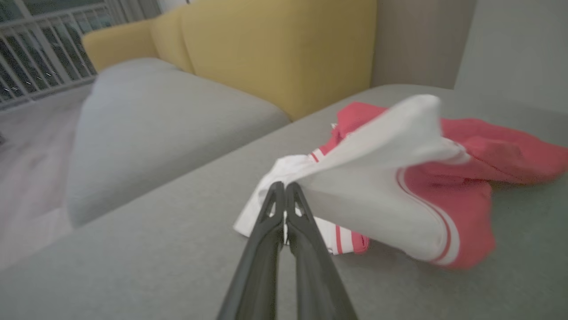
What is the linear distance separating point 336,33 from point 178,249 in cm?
59.8

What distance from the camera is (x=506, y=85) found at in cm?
62.2

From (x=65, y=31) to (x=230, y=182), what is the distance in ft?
12.76

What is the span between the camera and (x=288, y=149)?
0.34 m

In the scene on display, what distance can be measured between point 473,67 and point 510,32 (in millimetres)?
129

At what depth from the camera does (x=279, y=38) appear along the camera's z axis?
0.56 meters

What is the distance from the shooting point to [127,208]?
296 millimetres

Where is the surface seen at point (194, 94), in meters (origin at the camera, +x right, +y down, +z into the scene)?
(-0.309, -0.261, 0.741)

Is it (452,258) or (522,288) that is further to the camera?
(522,288)

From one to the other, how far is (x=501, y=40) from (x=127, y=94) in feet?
4.24

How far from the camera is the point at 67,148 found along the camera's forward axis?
4.848 ft

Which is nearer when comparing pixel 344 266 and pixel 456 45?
pixel 344 266

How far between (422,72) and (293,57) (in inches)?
14.91

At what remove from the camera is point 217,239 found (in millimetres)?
220

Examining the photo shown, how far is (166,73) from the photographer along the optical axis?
1.18m

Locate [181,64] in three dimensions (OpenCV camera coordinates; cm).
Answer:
(-74.5, -76.0, 154.6)

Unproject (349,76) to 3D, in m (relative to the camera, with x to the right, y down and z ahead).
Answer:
(0.197, -0.280, 0.649)

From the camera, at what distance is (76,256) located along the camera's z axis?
0.769ft

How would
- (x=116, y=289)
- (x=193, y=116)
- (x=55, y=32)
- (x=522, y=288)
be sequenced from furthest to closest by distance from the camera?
(x=55, y=32) → (x=193, y=116) → (x=116, y=289) → (x=522, y=288)

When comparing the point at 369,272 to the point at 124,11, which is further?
the point at 124,11

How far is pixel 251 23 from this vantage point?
63.3 cm

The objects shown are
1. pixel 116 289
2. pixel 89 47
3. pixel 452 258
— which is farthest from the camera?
pixel 89 47

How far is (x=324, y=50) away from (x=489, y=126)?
40.9 cm
